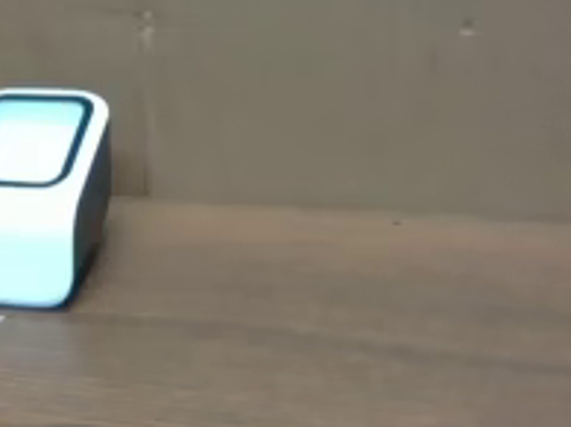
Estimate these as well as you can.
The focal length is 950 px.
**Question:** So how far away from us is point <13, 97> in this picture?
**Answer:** 564 mm

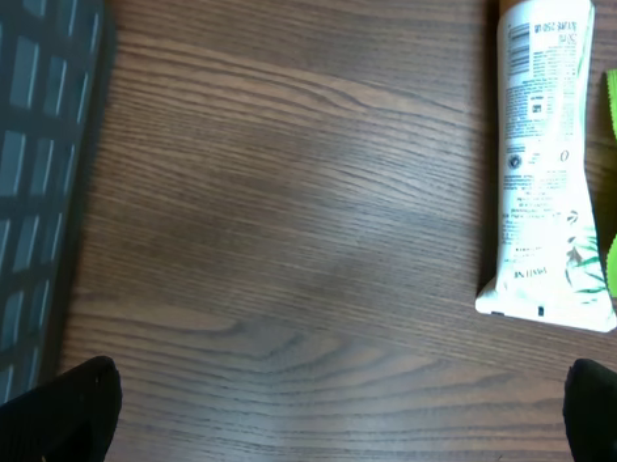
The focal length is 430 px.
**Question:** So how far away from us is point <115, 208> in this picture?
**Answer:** 279 mm

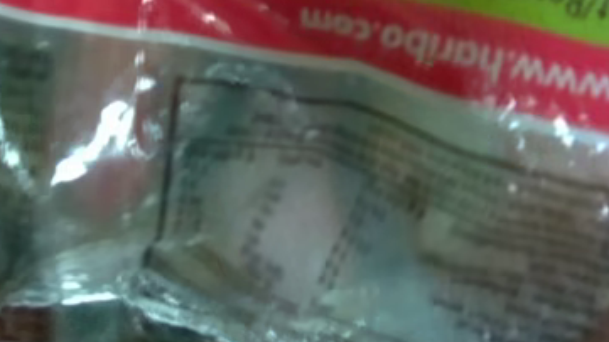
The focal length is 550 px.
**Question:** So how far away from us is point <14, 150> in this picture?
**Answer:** 74 mm

